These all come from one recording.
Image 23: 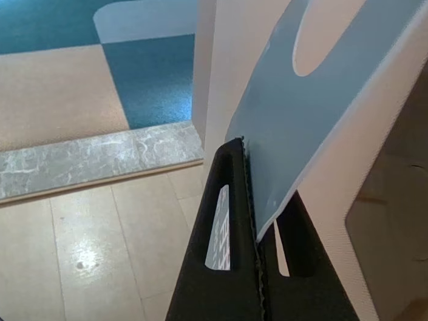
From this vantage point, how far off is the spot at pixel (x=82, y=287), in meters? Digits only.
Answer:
1.06
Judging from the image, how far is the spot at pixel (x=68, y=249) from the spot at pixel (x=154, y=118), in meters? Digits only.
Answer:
0.66
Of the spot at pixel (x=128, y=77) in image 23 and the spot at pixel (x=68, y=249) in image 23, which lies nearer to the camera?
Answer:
spot at pixel (x=68, y=249) in image 23
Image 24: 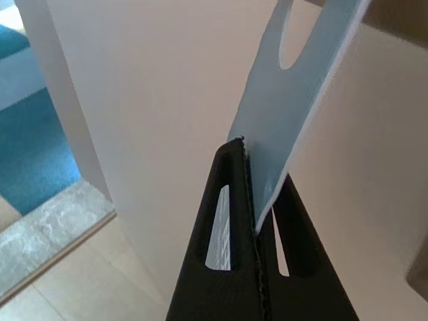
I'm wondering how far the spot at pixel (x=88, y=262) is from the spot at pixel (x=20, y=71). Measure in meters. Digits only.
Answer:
1.41
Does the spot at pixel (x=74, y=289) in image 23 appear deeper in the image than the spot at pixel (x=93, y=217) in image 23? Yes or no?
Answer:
No.
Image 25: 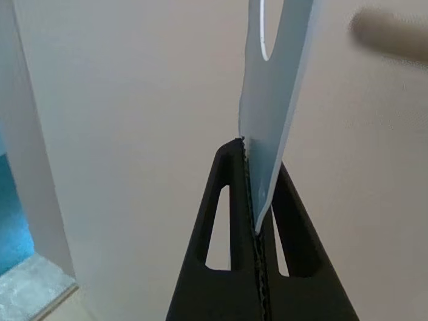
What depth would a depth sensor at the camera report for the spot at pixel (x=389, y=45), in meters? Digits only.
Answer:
0.17
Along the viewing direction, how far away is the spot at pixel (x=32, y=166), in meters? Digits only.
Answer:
1.03
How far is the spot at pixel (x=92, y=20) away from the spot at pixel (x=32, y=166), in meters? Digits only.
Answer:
0.64
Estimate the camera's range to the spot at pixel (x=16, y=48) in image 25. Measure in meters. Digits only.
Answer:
0.78
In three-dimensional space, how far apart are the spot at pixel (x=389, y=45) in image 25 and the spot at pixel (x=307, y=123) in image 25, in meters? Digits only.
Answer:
0.15
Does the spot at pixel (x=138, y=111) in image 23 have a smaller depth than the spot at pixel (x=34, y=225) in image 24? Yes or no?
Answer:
No.
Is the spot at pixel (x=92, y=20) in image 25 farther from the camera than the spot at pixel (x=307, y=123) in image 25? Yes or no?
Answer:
Yes.
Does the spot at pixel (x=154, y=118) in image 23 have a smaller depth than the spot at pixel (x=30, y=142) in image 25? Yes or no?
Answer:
No.
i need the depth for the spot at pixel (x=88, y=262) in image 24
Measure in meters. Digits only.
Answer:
1.20
